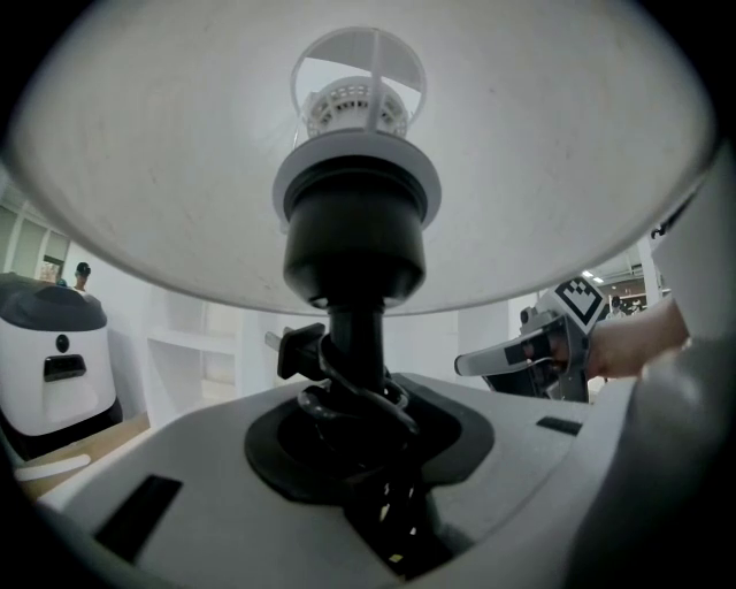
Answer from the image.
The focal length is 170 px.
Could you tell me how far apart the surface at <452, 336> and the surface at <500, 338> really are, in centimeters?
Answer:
That's roughly 21.1 centimeters.
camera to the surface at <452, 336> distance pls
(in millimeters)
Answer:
672 millimeters from the camera.
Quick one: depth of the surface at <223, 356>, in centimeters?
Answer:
Maybe 47.4 centimeters.
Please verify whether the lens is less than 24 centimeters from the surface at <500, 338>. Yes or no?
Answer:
no
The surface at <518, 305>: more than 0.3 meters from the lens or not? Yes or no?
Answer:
yes
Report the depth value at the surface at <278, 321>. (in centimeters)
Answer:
52.8 centimeters.
